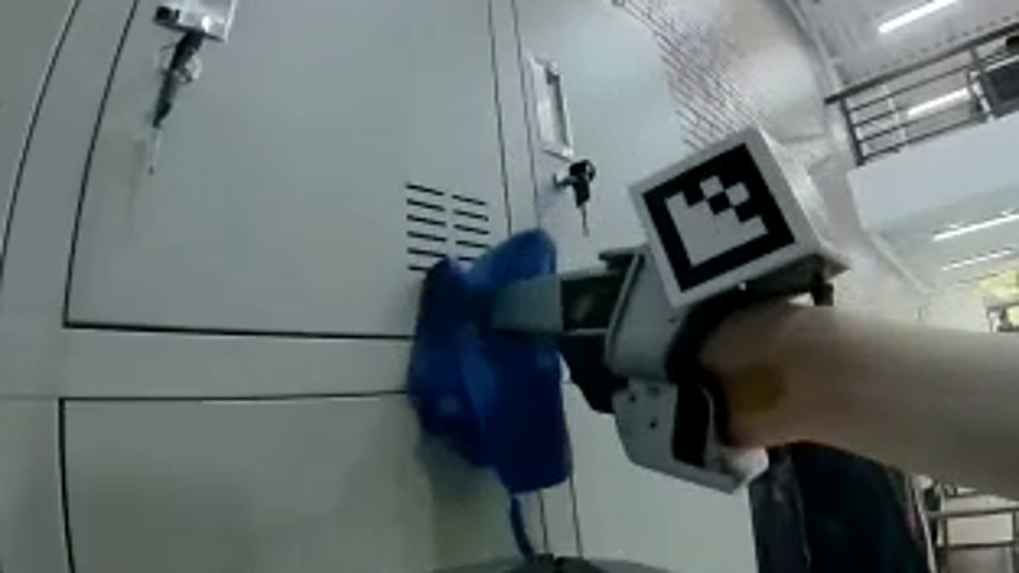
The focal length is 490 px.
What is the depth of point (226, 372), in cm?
20.3
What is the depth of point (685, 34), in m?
1.982
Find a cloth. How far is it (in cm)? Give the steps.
Pixel: (496, 353)
Edges: (477, 259), (492, 473)
Size in pixels = √((492 − 477)² + (473 − 259)²) = 215 px
Actual size ≈ 13.0 cm
Depth = focal length × actual size ÷ size in pixels = 490 × 13.0 ÷ 215 = 29.6 cm
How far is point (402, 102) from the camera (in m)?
0.314
